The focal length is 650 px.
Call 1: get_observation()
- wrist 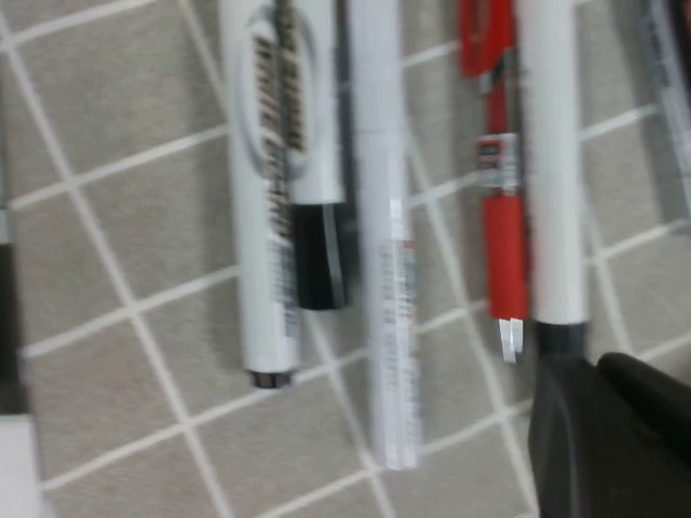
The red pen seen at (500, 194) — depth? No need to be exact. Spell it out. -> one hundred ninety-nine millimetres
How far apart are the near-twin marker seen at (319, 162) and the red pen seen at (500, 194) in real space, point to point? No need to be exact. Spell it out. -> fifty-seven millimetres
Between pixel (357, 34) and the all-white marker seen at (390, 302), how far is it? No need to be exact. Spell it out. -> seventy-eight millimetres
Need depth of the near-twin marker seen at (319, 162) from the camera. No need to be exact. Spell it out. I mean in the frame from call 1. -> one hundred eighty-four millimetres
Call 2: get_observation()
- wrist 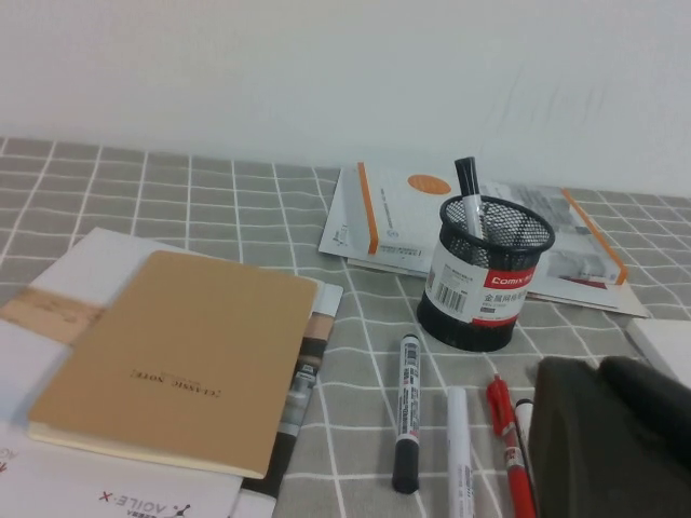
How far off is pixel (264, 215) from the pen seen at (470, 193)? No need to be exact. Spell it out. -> two hundred forty-three millimetres
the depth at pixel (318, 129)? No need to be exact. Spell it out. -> eight hundred millimetres
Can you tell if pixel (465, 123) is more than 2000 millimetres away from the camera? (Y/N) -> N
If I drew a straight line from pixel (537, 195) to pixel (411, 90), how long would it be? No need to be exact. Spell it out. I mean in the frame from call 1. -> forty-nine millimetres
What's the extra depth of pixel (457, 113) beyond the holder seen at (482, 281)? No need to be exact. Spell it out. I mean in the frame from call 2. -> three hundred four millimetres
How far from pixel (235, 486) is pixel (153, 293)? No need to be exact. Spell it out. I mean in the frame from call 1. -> sixty-seven millimetres
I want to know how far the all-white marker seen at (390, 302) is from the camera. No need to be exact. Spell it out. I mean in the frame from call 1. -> one hundred ninety-five millimetres
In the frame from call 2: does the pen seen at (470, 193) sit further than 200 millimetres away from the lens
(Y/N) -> Y
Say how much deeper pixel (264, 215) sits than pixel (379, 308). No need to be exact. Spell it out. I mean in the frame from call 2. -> one hundred fifteen millimetres
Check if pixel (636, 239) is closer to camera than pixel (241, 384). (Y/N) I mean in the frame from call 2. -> N
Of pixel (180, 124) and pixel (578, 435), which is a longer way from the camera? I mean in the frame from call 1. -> pixel (180, 124)
